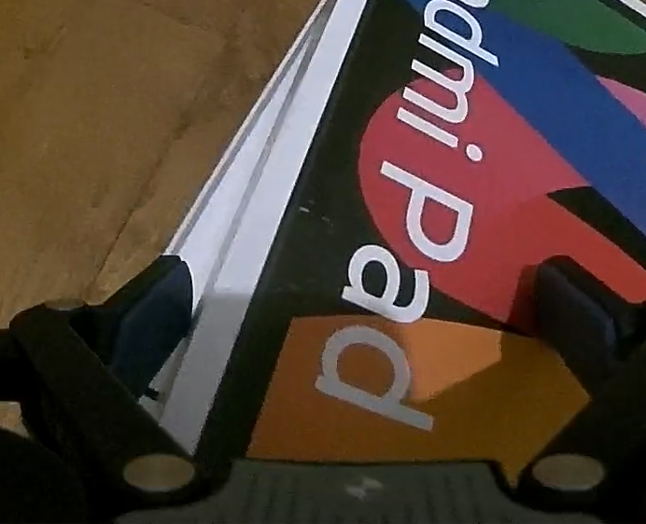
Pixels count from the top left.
Prompt: Guess how far pixel (246, 311) is from the lens.
Response: Approx. 136mm.

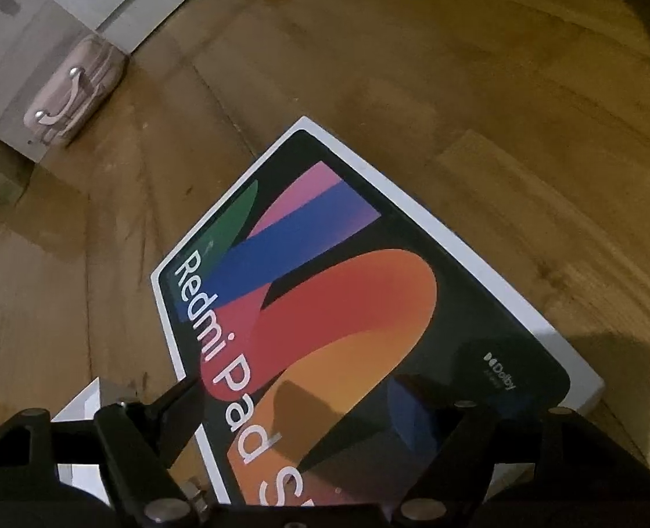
Prompt: Guess how far pixel (472, 373) is from the lens.
Response: Approx. 159mm.

